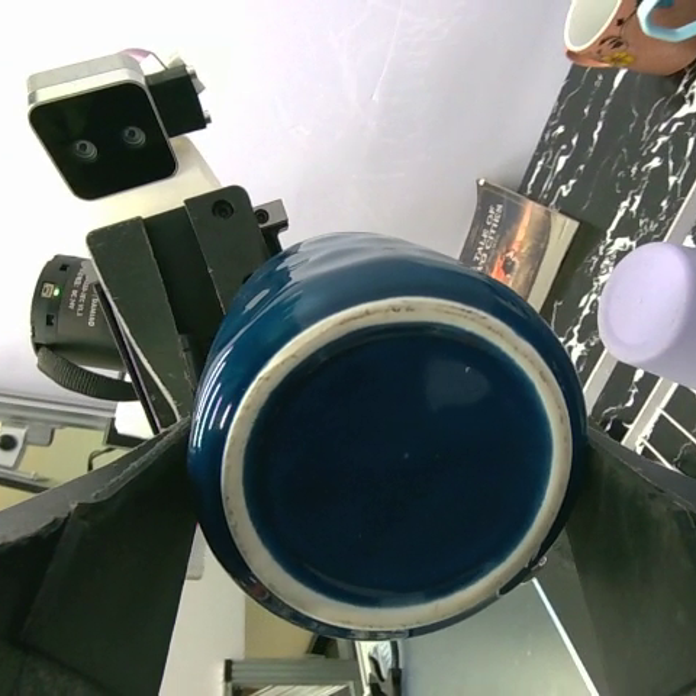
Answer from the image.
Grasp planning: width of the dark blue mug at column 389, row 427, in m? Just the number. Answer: 0.076
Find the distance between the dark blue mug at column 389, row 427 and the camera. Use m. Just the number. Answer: 0.104
